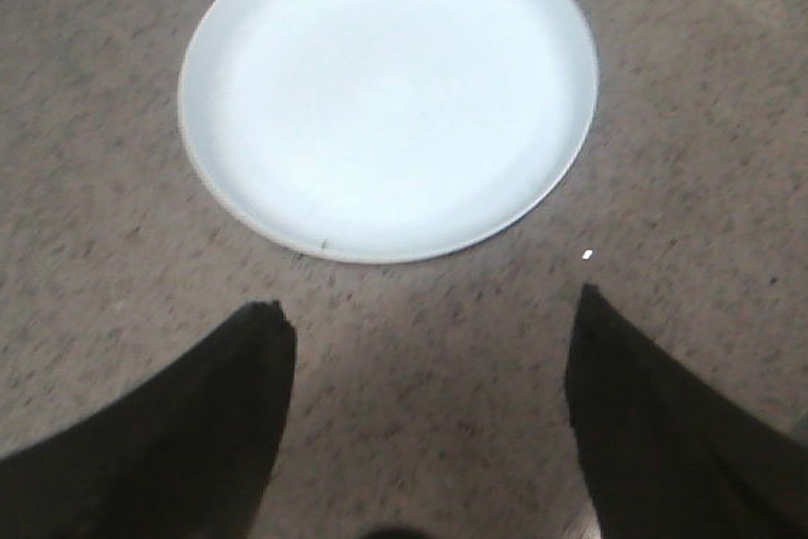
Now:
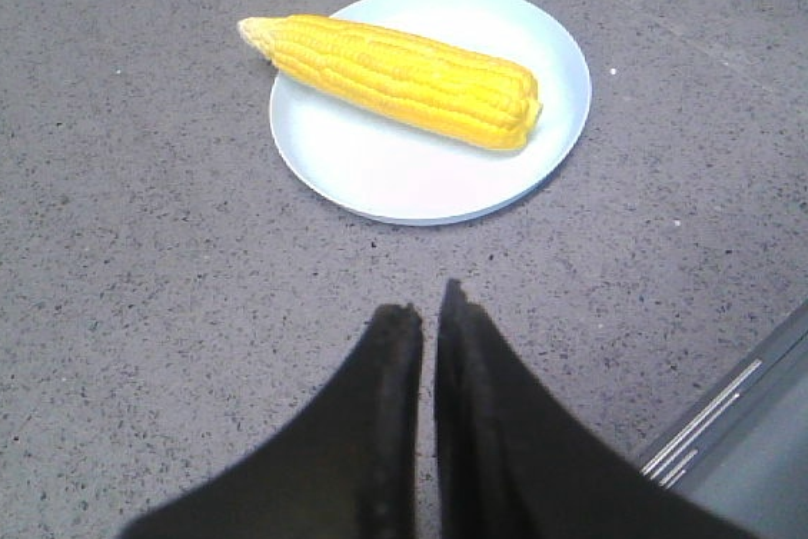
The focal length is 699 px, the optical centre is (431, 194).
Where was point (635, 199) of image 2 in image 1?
[655, 211]
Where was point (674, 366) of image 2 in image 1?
hidden
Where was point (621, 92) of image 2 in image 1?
[629, 61]
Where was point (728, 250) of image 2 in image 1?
[773, 278]
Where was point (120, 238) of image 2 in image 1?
[5, 284]
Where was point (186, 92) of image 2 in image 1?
[78, 73]
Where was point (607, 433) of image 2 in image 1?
hidden
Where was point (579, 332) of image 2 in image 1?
hidden
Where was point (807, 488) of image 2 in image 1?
out of view
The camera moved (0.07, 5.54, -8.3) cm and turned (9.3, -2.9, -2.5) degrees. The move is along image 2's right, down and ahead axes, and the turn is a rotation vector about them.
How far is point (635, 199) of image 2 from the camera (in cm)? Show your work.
In image 1: (655, 211)
Lens distortion: small
Corrected for the turn = (655, 211) rotated by (-9.3, 2.9, 2.5) degrees = (696, 338)
Shift in y = 338 - 199 = 139 px
Pixels from centre = 338 - 194 = 144 px
Depth = (focal length * move down - pixels from centre * move ahead) / shift = (699 * 5.54 - 144 * (-8.3)) / 139 = (3872.46 - (-1195.2)) / 139 = 5067.66 / 139 = 36.5 cm
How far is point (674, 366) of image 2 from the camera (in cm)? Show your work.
In image 1: hidden, so can't triangulate
Depth by eye ≈ 31.3 cm
